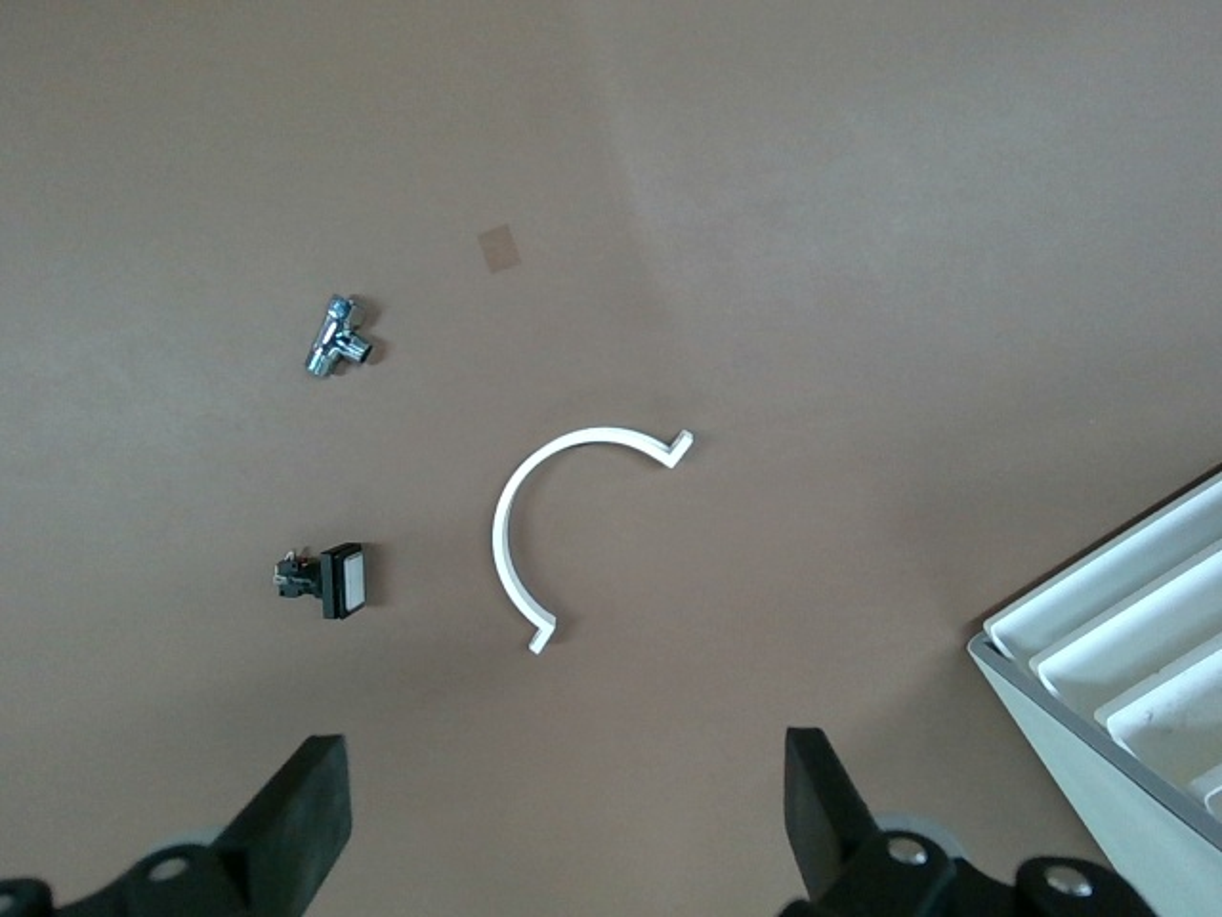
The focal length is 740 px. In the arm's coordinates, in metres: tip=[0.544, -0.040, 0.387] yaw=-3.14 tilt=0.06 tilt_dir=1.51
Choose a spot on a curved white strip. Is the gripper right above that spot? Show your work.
Curved white strip: pixel (663, 453)
Where the gripper would land: (605, 471)
Offset right in the image: about 0.042 m
Offset up in the image: about 0.015 m
Image right, in the arm's axes = (cos(yaw), sin(yaw)) = (cos(-3.14), sin(-3.14)) = (-1.000, -0.002)
Image up, in the arm's axes = (-sin(yaw), cos(yaw)) = (0.002, -1.000)
Move = offset right * image right + offset up * image up = 0.042 * (-1.000, -0.002) + 0.015 * (0.002, -1.000) = (-0.042, -0.015) m
New position = tip + move = (0.544, -0.040) + (-0.042, -0.015) = (0.502, -0.055) m
Length of the move = sqrt((-0.042)^2 + (-0.015)^2) = 0.045 m
Lined up (within 0.02 m)? 0.045 >= 0.02, so no
